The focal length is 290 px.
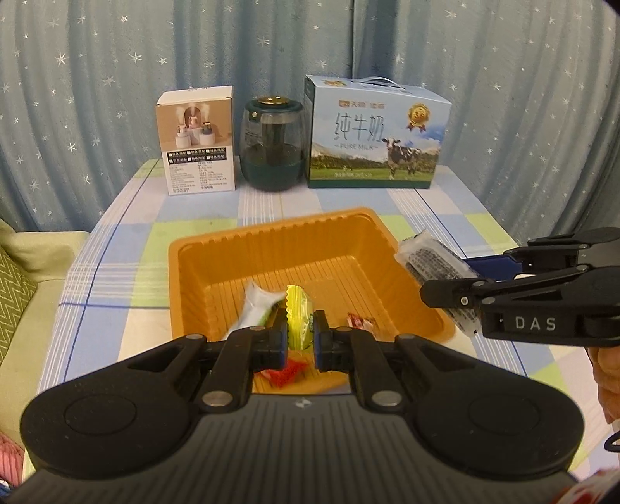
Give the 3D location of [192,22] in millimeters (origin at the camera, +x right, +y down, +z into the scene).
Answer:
(-248, -502, 474)

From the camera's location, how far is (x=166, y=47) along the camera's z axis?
493 mm

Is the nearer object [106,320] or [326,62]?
[106,320]

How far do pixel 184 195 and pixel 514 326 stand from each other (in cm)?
54.1

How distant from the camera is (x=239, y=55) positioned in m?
0.569

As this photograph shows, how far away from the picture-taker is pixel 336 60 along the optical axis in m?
0.523

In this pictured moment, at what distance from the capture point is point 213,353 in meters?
0.089

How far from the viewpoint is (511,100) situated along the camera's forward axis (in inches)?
24.18

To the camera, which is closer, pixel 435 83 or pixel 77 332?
pixel 77 332

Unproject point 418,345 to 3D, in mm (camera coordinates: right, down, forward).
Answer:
(38, 33, 86)

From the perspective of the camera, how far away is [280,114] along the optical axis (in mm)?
448

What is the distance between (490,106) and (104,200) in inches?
47.11

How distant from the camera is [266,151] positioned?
1.572 ft

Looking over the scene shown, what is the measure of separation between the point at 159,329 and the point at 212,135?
32.8cm

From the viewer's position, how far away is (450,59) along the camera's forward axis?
0.560 meters

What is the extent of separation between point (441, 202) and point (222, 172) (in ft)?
1.465

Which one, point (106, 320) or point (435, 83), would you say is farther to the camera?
point (435, 83)

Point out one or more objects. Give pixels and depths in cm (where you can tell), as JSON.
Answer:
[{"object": "blurred red wrapper", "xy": [285, 372]}, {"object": "orange tray", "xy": [271, 240], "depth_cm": 36.2}]
